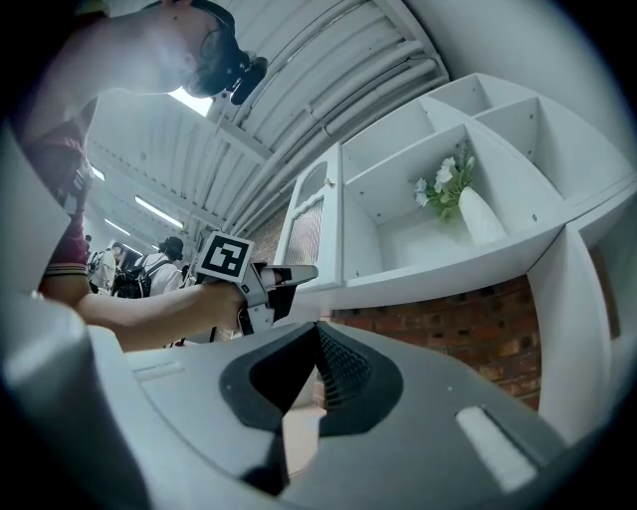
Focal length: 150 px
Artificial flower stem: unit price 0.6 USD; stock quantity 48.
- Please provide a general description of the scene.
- A person wearing headgear leans over beside a white cabinet, holding a gripper device fitted with a square marker. The cabinet has open compartments, one of which contains a white vase with flowers. Other people are visible in the background beneath a white ceiling with pipes and bright lights.
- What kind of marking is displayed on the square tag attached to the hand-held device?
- A black-and-white fiducial marker pattern.
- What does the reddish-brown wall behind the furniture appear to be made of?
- Brick.
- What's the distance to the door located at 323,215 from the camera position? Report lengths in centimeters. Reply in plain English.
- It's roughly 41 cm from the lens.
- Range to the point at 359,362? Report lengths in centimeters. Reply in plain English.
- Around 6 cm.
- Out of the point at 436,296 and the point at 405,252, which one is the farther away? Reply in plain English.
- Farther: the point at 405,252
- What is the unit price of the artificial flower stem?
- The unit price of the artificial flower stem is 0.6 USD.
